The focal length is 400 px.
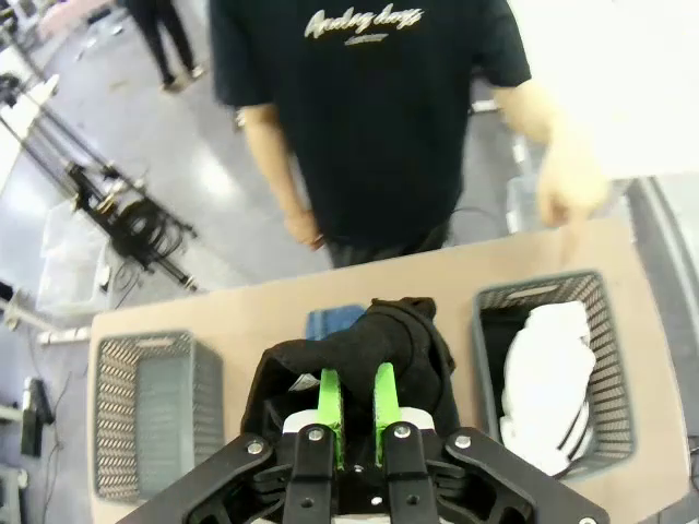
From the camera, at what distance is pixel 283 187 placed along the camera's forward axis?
0.789m

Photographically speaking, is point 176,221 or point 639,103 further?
point 176,221

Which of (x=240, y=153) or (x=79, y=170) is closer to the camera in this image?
(x=79, y=170)

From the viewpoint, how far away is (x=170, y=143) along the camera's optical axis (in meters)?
2.264

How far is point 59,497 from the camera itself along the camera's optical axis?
1397 millimetres

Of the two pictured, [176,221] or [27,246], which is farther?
[27,246]

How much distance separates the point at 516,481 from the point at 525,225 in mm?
1647

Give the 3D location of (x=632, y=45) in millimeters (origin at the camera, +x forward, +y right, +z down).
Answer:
(912, 941, -726)

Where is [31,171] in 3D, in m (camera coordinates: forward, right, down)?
(2.566, -2.754, -0.803)

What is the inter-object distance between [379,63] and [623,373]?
575 mm

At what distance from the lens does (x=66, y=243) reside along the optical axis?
195.0 cm

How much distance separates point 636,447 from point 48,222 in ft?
9.474

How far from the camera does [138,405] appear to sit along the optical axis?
0.681 meters

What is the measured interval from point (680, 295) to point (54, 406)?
324.5 cm

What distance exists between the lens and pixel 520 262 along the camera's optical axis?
68.8 centimetres

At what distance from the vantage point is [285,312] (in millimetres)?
723

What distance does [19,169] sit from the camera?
8.672 ft
